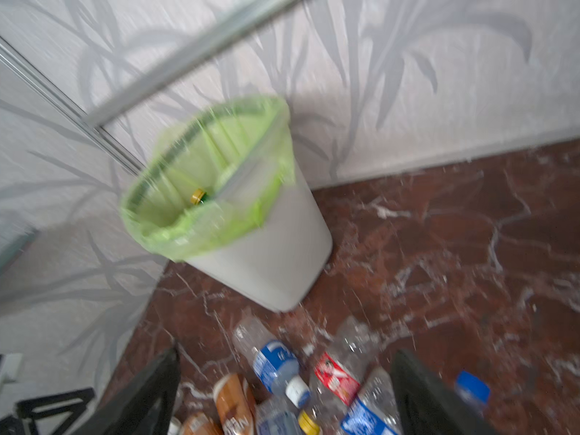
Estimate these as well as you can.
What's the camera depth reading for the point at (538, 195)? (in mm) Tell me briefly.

408 mm or so.

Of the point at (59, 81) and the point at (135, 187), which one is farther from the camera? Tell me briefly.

The farther one is the point at (59, 81).

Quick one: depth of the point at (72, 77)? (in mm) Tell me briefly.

596 mm or so.

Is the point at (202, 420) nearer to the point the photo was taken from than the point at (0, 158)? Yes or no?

yes

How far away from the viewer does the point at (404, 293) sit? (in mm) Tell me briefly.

414 mm or so.

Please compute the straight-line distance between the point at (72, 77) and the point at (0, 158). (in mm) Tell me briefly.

Straight line: 242 mm.

